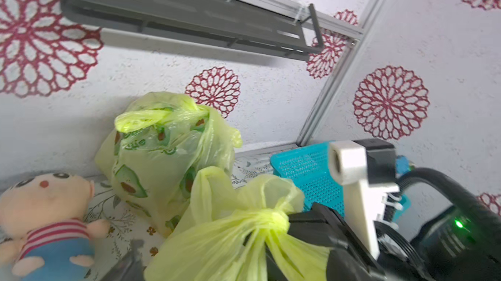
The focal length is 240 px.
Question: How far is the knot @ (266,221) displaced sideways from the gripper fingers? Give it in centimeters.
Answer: 1.9 cm to the right

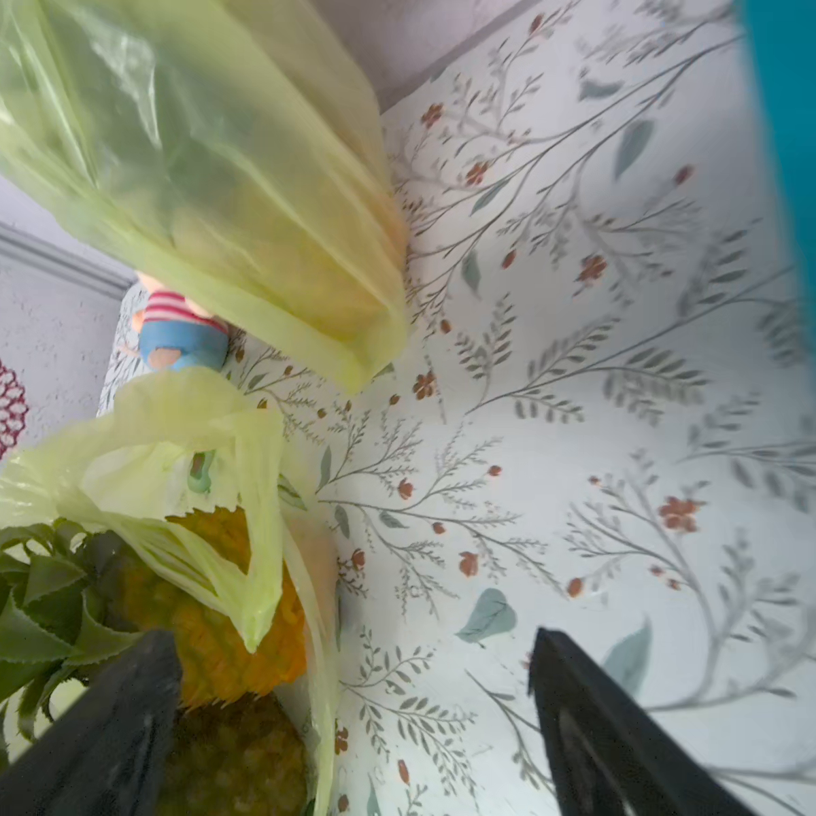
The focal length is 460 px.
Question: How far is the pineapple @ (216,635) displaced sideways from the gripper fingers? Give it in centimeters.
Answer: 6.8 cm to the left

